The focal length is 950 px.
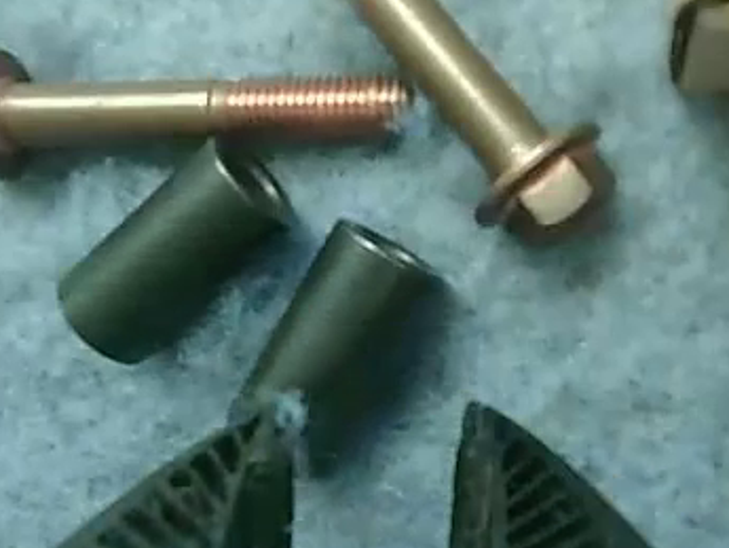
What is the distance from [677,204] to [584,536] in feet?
0.170

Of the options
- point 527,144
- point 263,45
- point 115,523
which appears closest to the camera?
point 115,523

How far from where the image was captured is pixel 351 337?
0.133 metres

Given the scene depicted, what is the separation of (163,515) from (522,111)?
0.228 feet

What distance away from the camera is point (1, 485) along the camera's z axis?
0.539ft

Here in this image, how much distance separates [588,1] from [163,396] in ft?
0.293

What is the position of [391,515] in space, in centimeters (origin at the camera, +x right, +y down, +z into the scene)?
(0.4, 3.6, 14.4)

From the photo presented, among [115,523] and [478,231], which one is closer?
[115,523]

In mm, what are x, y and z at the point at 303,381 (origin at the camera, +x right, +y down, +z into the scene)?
(-9, 15, 135)

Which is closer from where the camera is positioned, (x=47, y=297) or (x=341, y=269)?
(x=341, y=269)

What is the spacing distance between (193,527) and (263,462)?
0.044ft

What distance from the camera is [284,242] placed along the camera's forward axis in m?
0.148

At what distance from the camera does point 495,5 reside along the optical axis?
13.8 cm

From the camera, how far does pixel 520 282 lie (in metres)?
0.138

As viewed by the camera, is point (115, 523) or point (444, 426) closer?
point (115, 523)

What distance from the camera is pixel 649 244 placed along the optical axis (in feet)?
0.436

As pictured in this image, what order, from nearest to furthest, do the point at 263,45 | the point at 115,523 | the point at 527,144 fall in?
1. the point at 115,523
2. the point at 527,144
3. the point at 263,45

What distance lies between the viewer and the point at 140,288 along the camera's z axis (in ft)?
0.461

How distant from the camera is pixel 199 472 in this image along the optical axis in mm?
113

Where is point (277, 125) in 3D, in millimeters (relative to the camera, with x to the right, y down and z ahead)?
(-13, -22, 143)

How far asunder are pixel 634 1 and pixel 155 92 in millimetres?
71

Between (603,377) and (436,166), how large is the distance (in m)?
0.039

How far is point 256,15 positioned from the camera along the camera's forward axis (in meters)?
0.149
